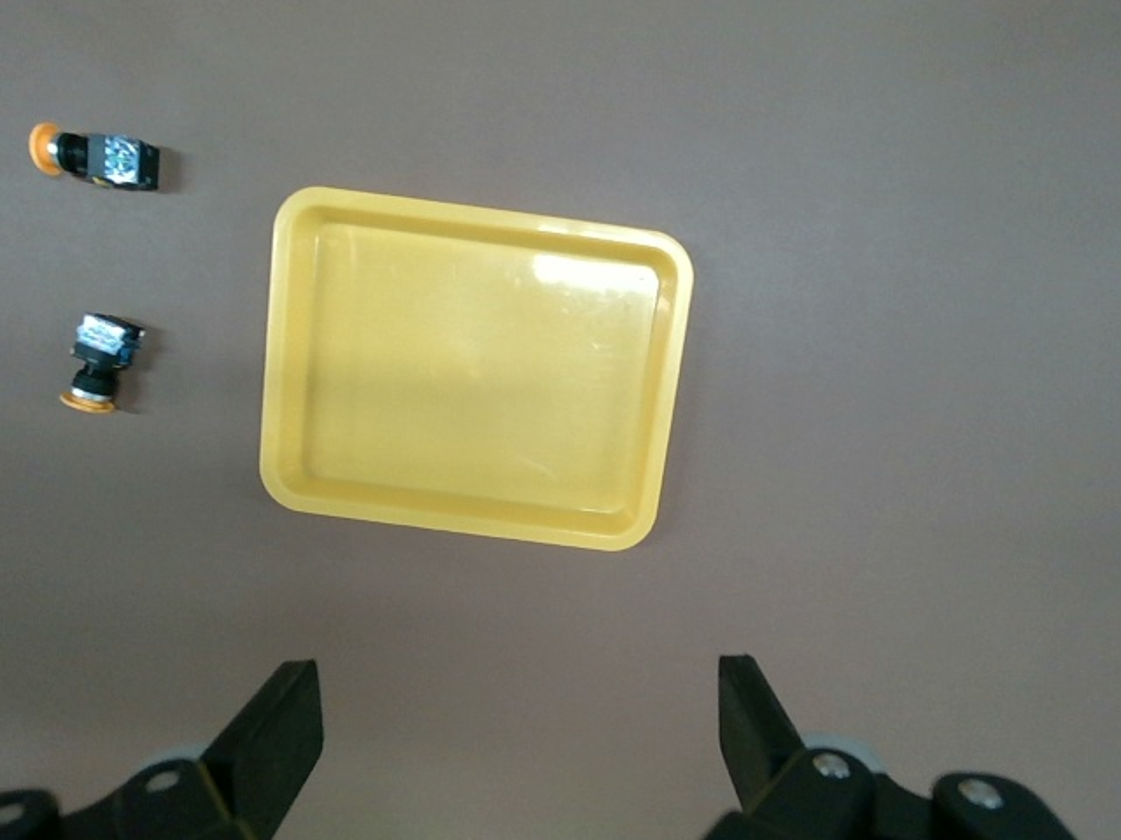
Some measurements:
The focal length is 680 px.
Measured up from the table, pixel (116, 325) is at 2.2 cm.
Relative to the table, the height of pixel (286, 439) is 1.7 cm.
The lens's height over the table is 57.2 cm.
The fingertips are 42.0 cm off the table.
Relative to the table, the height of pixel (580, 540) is 2.7 cm.
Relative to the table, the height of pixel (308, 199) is 2.9 cm.
